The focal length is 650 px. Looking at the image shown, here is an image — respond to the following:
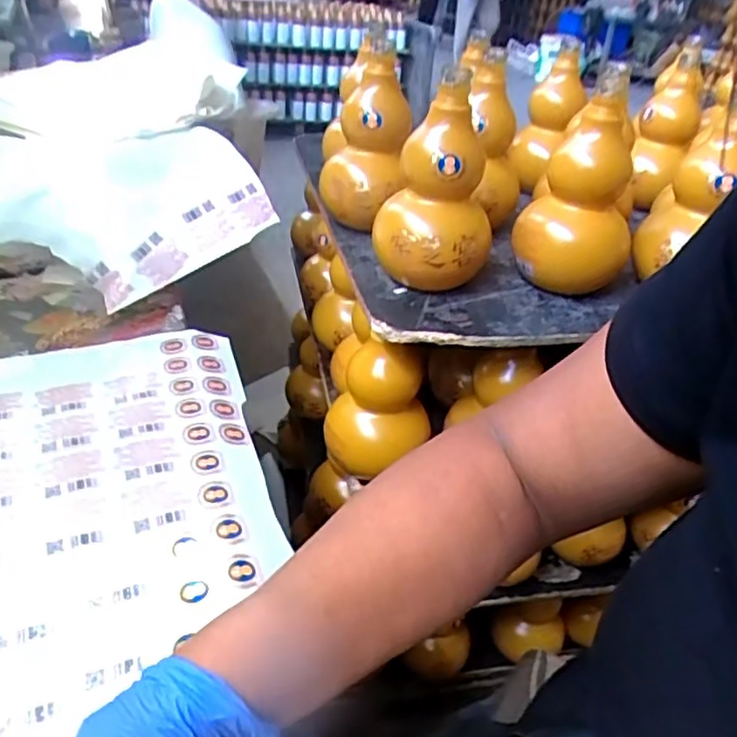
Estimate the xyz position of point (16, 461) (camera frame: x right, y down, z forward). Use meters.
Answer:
(-0.254, 0.067, 0.470)

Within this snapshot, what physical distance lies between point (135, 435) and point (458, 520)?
29.5 cm

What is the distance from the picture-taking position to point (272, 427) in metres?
1.46

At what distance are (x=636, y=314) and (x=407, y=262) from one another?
293 mm

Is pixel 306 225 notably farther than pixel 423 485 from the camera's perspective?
Yes

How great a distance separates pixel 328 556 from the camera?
28.3cm

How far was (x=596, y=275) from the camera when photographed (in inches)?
23.19

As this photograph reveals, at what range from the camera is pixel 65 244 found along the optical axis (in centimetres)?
61.7

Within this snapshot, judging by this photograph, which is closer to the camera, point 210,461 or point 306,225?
point 210,461

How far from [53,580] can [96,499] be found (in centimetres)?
6.2

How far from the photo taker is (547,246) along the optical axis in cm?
57.5

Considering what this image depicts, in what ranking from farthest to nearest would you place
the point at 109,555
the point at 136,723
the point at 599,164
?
the point at 599,164, the point at 109,555, the point at 136,723

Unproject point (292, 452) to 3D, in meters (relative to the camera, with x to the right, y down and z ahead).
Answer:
(-0.138, 0.152, 1.177)

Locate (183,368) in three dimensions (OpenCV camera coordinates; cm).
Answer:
(-16.6, 0.0, 58.7)

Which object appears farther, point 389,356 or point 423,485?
point 389,356

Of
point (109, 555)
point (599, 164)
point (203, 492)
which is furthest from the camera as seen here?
point (599, 164)

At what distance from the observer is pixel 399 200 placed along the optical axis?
0.57m

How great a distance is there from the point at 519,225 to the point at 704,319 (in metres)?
0.38

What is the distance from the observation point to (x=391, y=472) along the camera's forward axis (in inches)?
13.24

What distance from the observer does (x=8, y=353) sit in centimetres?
59.9

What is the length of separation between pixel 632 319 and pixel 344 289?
53.3 centimetres

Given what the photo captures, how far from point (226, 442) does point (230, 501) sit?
0.230 ft

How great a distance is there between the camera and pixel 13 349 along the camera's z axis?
604mm
